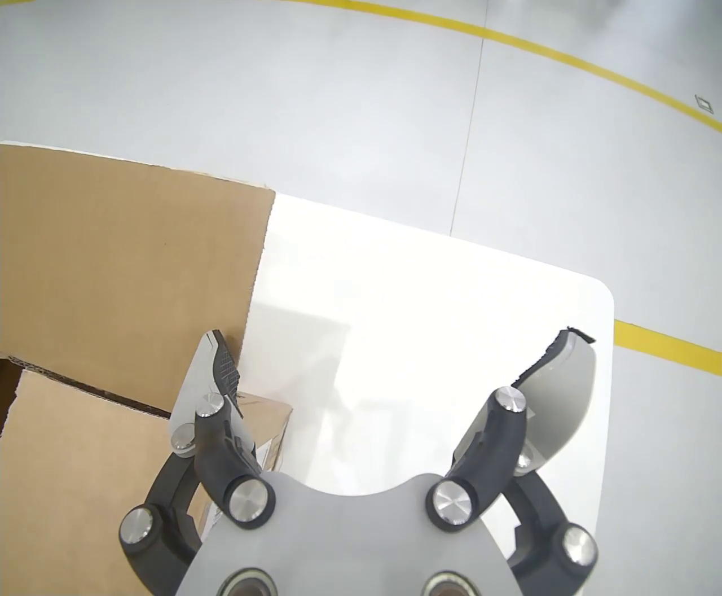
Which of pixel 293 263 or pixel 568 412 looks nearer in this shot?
pixel 568 412

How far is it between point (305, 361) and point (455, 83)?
1.55 metres

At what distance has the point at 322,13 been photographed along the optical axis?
4.451 feet

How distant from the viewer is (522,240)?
1.04 metres

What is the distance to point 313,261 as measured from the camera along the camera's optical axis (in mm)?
335

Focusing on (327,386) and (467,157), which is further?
(467,157)

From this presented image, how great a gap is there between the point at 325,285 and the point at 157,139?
52.44 inches

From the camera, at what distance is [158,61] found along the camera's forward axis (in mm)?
1255

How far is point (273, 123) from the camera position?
1156 millimetres

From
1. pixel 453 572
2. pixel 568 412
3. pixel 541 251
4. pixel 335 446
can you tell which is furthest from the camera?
pixel 541 251

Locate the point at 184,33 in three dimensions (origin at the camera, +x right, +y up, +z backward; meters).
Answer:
(-0.887, 1.428, -1.309)

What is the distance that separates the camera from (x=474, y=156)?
3.704ft

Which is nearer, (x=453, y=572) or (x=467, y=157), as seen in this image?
(x=453, y=572)

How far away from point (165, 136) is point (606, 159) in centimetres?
197.5

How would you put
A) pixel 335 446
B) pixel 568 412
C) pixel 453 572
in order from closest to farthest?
pixel 453 572 → pixel 568 412 → pixel 335 446

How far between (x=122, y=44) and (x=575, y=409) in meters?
2.27

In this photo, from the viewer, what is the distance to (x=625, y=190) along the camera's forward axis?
1.10 m

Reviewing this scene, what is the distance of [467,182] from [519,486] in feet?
4.04

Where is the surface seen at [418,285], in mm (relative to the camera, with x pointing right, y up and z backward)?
(80, 17, -330)

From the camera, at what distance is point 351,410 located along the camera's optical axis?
0.977 feet

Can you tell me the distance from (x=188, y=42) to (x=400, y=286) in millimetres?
1874

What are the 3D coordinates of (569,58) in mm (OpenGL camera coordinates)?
(1185, 1328, -1312)

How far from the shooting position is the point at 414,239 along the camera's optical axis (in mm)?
344
